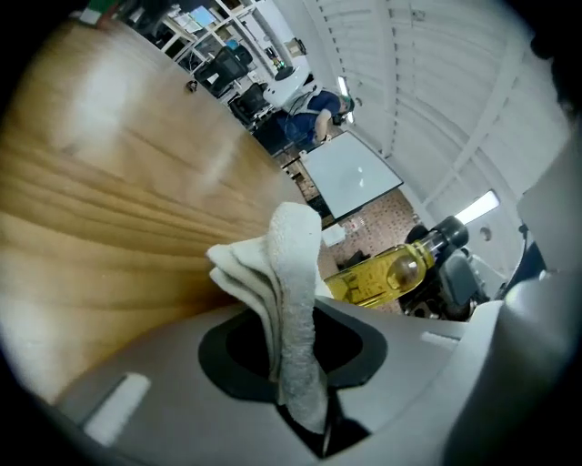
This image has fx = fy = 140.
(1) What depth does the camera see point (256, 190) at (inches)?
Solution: About 11.0 in from the camera.
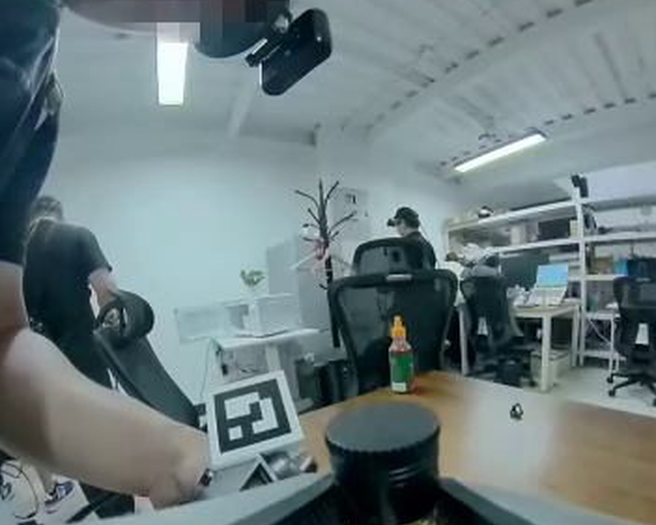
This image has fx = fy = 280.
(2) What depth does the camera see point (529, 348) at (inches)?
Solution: About 83.5 in from the camera.
